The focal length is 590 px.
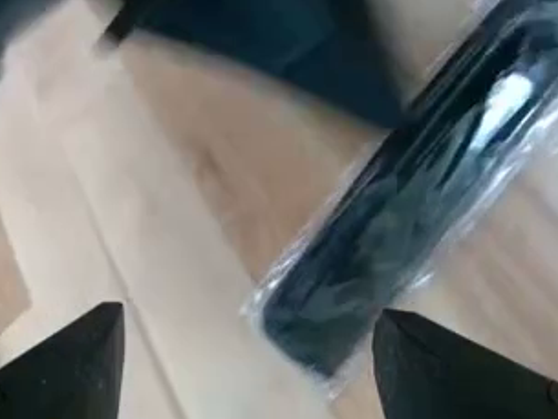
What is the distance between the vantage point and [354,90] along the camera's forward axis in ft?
0.528

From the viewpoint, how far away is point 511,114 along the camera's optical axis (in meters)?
0.170

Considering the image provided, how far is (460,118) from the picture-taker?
175mm

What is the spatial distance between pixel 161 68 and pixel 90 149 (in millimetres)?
44

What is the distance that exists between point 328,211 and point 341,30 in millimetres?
55

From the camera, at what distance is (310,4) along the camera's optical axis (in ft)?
0.491

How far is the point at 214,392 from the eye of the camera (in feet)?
0.616

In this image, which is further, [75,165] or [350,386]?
[75,165]

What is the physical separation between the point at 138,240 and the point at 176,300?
0.029 meters

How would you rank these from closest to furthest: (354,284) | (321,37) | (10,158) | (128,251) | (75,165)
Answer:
(321,37), (354,284), (128,251), (75,165), (10,158)

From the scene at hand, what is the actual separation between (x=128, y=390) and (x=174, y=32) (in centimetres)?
12.3

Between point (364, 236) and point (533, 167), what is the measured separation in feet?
0.153

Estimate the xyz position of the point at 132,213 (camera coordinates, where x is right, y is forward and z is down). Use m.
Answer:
(-0.055, 0.219, 0.001)

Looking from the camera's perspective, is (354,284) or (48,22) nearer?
(354,284)

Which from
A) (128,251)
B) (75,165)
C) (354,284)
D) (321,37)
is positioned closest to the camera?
(321,37)

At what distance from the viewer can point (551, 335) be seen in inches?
6.05

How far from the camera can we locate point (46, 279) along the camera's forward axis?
0.231 m

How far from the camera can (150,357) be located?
0.201 metres

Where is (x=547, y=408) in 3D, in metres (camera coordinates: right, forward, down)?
(0.030, 0.071, 0.023)

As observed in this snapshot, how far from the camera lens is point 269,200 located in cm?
19.5

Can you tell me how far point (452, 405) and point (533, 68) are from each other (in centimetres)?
11.6

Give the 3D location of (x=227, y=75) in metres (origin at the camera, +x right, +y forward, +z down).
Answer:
(-0.019, 0.214, -0.048)
